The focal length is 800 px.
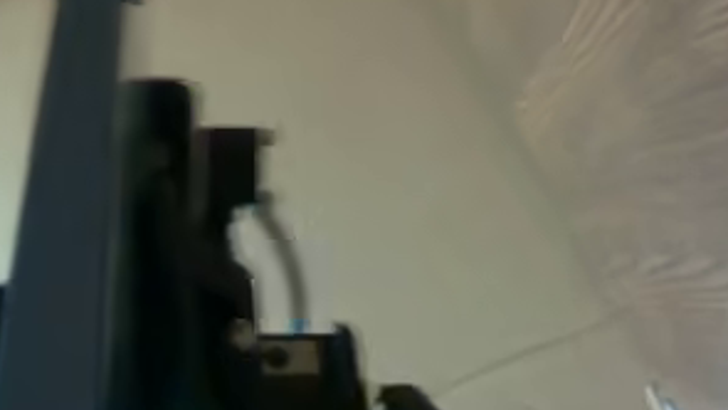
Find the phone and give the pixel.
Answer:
(82,181)

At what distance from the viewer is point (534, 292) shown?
0.883m

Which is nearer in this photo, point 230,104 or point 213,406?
point 213,406

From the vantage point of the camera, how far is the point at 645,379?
2.861ft

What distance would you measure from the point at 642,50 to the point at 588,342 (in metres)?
0.498

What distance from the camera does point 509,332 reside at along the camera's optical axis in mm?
882

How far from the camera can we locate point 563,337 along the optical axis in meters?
0.879

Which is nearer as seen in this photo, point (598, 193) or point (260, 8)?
point (598, 193)

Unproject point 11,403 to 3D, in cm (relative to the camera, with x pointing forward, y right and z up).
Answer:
(7.0, -3.2, -1.8)

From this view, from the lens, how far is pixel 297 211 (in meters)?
0.898

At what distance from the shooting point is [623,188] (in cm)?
61.1

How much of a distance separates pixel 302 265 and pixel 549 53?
0.397 metres

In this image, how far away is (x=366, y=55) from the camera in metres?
0.898

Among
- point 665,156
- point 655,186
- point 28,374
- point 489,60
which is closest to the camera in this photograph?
point 28,374

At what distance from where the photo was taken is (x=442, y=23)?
0.894m

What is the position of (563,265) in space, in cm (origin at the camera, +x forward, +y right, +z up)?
(88.2, 20.3, -6.0)

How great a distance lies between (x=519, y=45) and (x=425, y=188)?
0.833 ft

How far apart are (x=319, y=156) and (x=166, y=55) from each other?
8.56 inches
